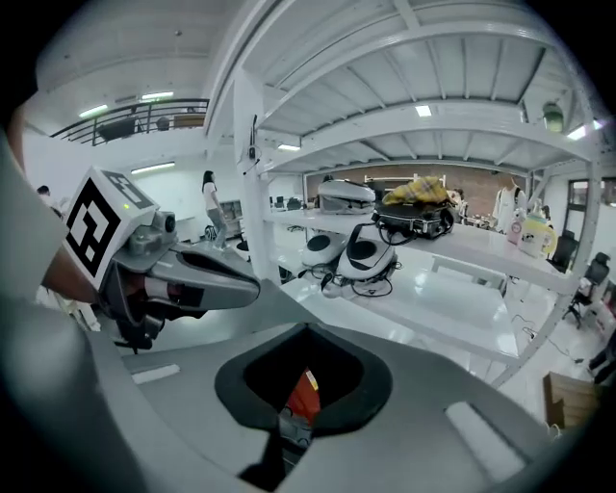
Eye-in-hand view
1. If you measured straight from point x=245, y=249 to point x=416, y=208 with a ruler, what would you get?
approximately 2.37 m
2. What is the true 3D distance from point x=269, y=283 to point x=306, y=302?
approximately 0.46 m
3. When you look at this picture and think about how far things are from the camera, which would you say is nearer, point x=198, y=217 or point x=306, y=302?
point x=306, y=302
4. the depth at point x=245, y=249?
approximately 2.32 m
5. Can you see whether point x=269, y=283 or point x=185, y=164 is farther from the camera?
point x=185, y=164
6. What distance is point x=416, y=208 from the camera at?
approximately 0.43 m
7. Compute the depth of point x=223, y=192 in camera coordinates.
approximately 4.00 m
